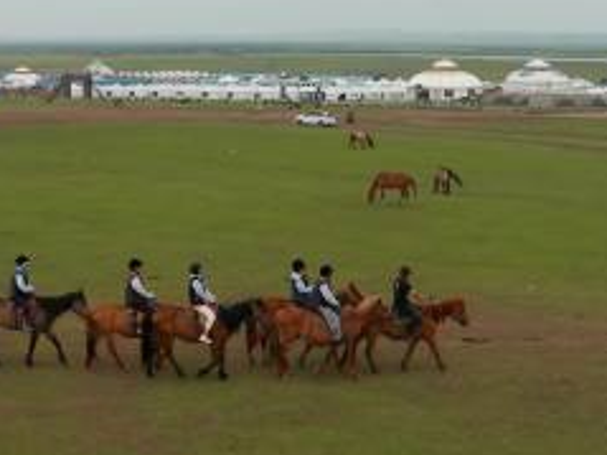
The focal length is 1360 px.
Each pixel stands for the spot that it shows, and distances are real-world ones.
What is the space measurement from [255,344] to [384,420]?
3.71m

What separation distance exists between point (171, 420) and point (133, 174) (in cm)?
3133

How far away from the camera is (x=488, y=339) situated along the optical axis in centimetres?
2144

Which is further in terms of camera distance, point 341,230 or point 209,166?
point 209,166

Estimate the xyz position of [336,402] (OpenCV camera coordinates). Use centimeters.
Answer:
(43, 227, 1762)

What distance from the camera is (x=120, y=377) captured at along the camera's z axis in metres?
19.1

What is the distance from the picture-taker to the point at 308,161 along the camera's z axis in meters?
53.5

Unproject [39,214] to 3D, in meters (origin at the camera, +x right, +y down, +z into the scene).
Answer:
(-6.92, -0.34, 35.95)

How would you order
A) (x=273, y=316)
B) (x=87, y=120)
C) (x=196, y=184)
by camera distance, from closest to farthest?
(x=273, y=316)
(x=196, y=184)
(x=87, y=120)

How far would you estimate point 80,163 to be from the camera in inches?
2015

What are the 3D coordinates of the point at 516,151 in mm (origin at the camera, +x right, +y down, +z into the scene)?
(9483, -3384, 60020)

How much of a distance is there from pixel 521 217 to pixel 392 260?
8.70 metres

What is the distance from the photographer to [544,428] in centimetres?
1621

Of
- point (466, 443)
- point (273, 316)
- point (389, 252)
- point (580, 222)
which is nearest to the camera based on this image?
point (466, 443)

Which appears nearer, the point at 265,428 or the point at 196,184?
the point at 265,428

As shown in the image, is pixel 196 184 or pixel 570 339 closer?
pixel 570 339

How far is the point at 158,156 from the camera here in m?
54.6

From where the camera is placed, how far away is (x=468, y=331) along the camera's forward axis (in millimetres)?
22027

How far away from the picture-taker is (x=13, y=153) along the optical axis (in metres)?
55.2

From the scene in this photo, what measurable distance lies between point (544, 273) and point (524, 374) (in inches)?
355

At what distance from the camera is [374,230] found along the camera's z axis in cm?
3368

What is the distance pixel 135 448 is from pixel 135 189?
27.3 meters

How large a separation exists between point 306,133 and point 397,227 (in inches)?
1358
